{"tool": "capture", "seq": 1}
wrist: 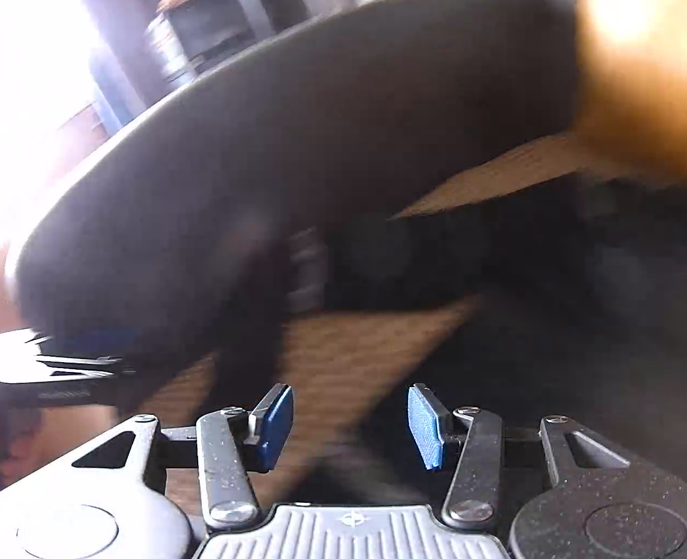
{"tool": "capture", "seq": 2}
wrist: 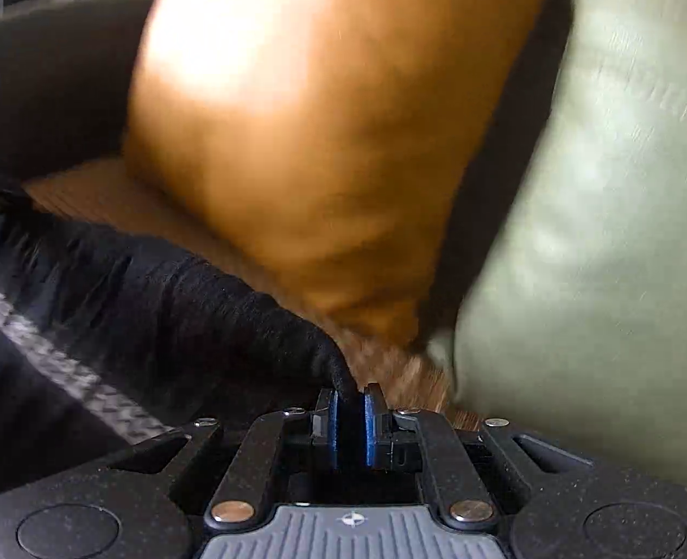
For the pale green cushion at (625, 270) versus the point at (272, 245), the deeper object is the point at (272, 245).
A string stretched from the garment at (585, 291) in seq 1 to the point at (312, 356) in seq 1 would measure nineteen centimetres.
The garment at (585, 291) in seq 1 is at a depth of twenty-two centimetres.
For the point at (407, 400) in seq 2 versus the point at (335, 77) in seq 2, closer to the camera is the point at (335, 77) in seq 2.
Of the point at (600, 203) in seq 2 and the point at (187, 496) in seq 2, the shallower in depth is the point at (187, 496) in seq 2.
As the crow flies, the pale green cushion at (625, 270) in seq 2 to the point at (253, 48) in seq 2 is twenty-nine centimetres.
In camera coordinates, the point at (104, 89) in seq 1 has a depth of one hundred thirty-seven centimetres.
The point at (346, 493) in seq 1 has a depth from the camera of eighteen centimetres.
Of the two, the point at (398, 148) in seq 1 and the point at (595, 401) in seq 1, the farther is the point at (398, 148) in seq 1.
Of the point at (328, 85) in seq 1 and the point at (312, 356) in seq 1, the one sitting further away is the point at (328, 85) in seq 1.
